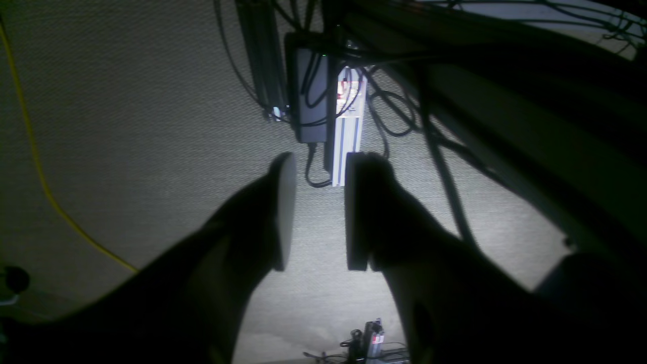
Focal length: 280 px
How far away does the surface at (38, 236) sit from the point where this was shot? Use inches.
About 31.8 inches.
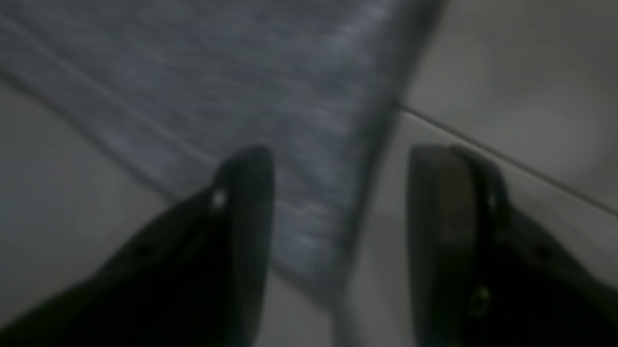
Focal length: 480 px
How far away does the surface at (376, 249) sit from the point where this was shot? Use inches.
About 5.3 inches.
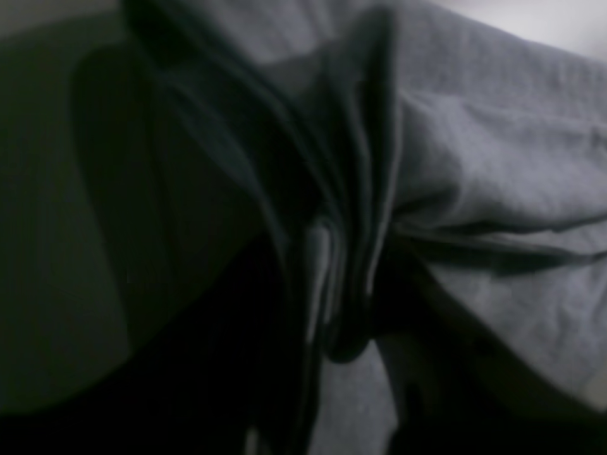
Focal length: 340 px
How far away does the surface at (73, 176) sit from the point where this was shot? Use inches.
About 3.6 inches.
